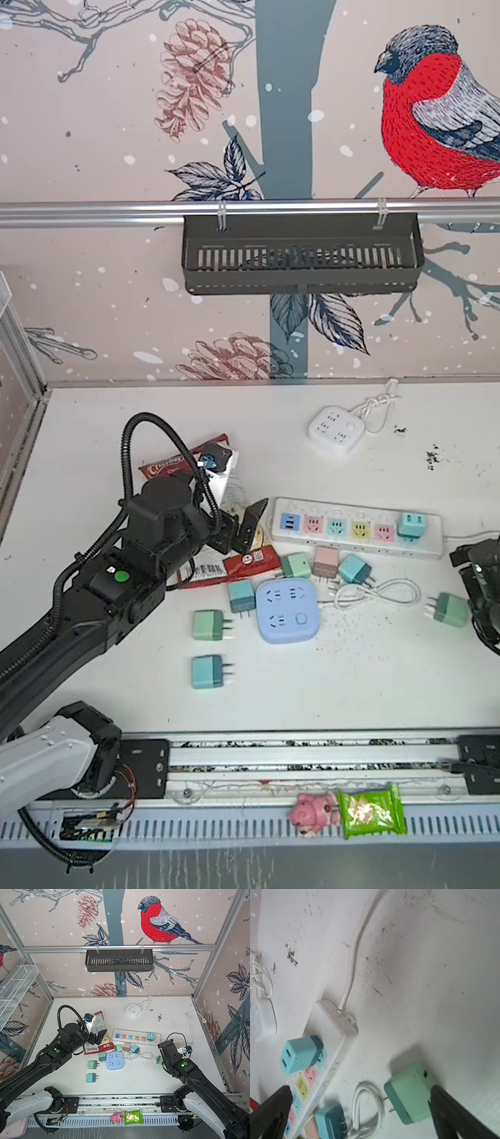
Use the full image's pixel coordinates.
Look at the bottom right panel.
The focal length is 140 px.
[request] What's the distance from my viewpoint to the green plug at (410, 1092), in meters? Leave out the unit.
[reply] 0.135
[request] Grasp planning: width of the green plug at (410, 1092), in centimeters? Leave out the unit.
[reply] 5.0
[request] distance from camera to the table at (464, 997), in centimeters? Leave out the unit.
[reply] 12.6
